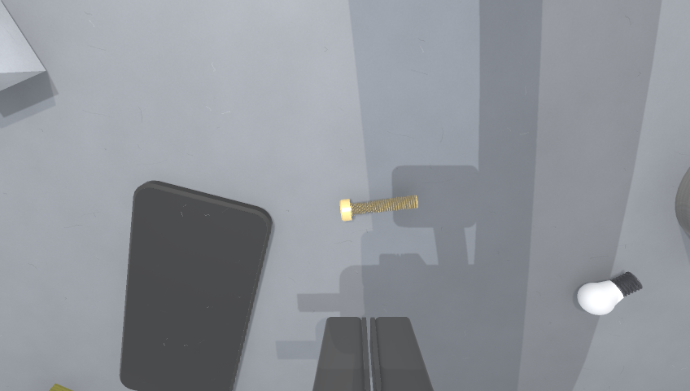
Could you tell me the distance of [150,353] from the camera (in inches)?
9.29

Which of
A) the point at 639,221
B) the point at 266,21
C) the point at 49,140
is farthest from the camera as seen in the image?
the point at 639,221

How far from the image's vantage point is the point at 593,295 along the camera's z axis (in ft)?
0.704

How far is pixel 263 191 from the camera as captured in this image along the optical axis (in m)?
0.203

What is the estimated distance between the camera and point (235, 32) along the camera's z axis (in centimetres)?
17.2

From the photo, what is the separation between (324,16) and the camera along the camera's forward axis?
17.0 cm

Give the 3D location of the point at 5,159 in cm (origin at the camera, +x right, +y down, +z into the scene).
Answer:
(-18.7, -2.0, 19.5)

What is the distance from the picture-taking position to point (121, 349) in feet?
0.775

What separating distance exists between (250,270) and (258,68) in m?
0.115

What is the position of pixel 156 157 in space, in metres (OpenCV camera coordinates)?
(-0.104, -0.021, 0.195)

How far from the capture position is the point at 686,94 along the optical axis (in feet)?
0.608

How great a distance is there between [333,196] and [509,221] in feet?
0.351

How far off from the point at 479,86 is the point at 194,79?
147mm

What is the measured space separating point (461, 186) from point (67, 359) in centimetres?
29.2

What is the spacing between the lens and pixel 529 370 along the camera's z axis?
25.6 centimetres

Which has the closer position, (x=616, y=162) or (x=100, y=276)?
(x=616, y=162)

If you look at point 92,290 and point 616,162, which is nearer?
point 616,162
